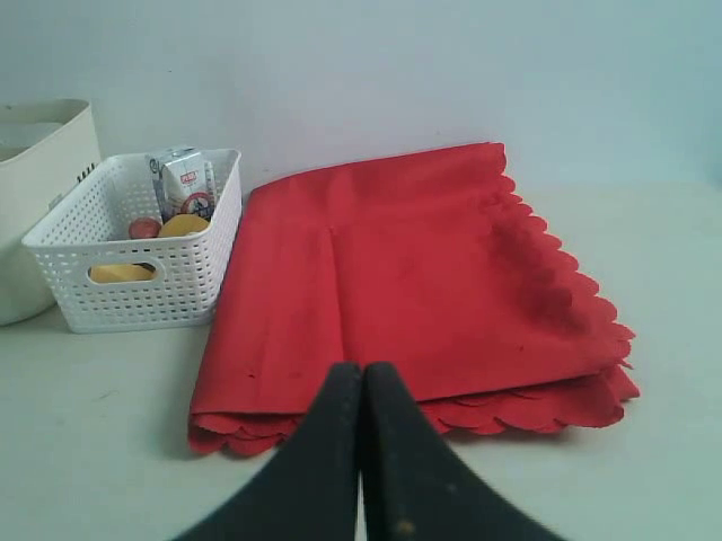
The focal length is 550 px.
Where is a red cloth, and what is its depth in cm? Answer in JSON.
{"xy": [410, 262], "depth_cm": 53.5}
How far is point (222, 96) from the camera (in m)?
0.644
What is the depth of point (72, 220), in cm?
51.3
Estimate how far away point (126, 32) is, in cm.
61.1
